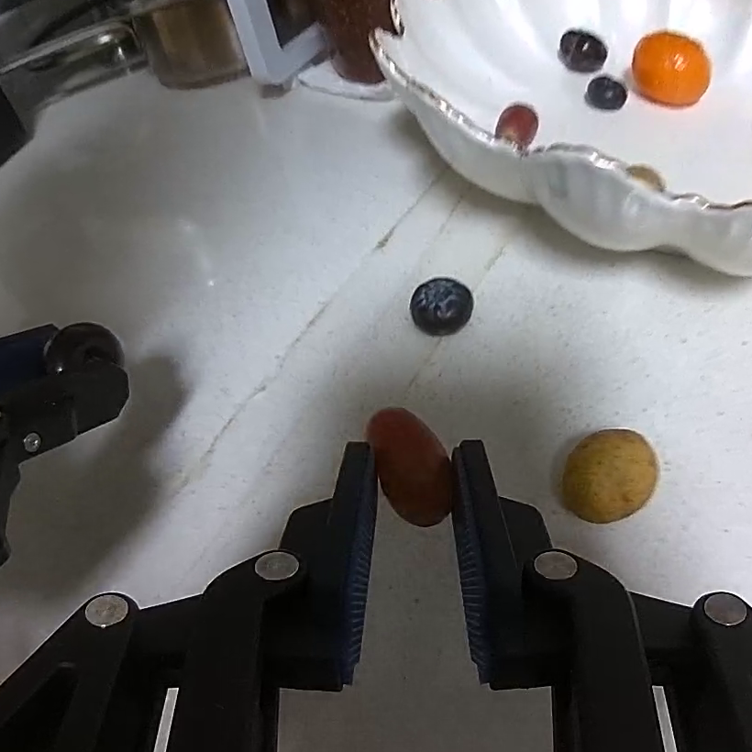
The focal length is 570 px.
Would it be correct to say the red grape at pixel (412, 479) sits farther from the lens than the blueberry at pixel (440, 307)?
No.
If a detector's box slid from the tan fruit at pixel (610, 472) onto the blueberry at pixel (440, 307) by mistake, did it slide left or right?
Left.
